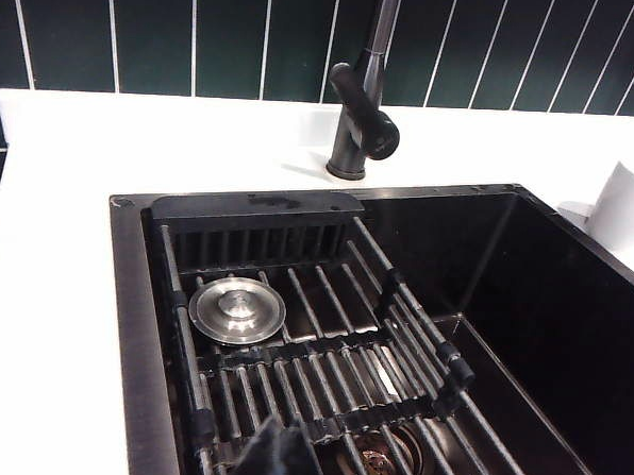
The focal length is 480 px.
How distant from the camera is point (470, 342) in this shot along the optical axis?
0.66 m

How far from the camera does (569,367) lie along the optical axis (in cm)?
54.4

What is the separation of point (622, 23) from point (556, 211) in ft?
1.14

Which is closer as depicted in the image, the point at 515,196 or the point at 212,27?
the point at 212,27

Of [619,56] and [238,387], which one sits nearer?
[238,387]

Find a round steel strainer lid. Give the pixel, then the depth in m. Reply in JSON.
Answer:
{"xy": [236, 310], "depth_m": 0.428}

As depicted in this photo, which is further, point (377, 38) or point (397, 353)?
point (377, 38)

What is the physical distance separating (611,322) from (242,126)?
0.46 m

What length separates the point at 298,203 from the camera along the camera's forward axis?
0.49m

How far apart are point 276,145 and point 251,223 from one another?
16.7 centimetres

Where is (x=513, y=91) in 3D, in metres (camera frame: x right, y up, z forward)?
(0.288, 0.214, 0.705)

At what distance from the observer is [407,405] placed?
1.297ft

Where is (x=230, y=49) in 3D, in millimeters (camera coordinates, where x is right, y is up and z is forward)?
(-94, 205, 534)

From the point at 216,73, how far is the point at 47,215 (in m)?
0.24

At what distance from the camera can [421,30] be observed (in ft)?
1.97

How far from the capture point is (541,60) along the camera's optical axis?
27.19 inches

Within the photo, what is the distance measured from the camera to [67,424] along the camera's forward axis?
0.868 ft

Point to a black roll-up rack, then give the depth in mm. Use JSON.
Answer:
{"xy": [314, 360], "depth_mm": 418}

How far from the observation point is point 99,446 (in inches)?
10.12
